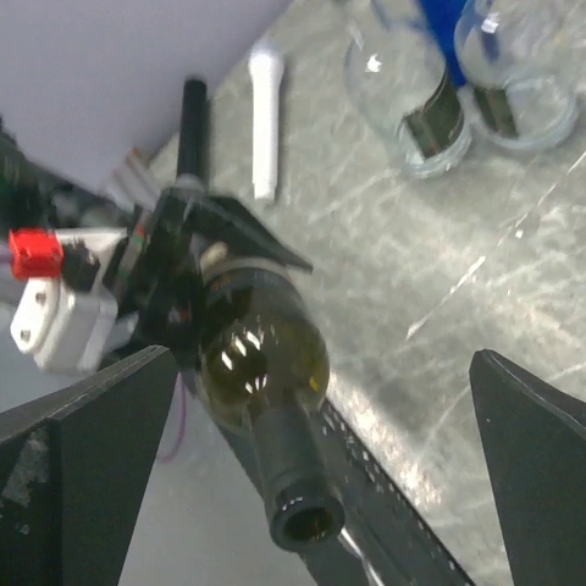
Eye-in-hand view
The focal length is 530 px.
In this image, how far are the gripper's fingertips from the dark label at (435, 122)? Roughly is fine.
about 412 mm
